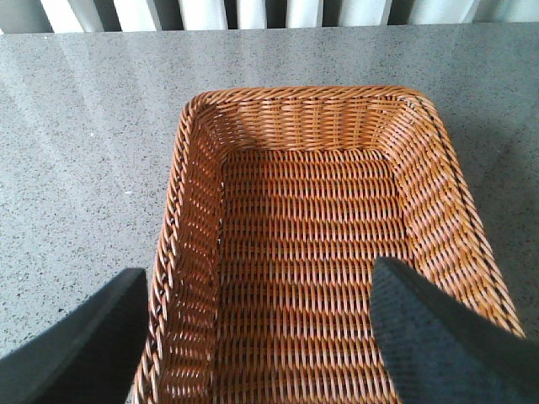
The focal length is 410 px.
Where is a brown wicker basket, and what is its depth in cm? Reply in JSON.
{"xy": [194, 168], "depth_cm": 37.3}
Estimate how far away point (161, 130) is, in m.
0.472
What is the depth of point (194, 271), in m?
0.325
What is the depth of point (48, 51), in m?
0.562
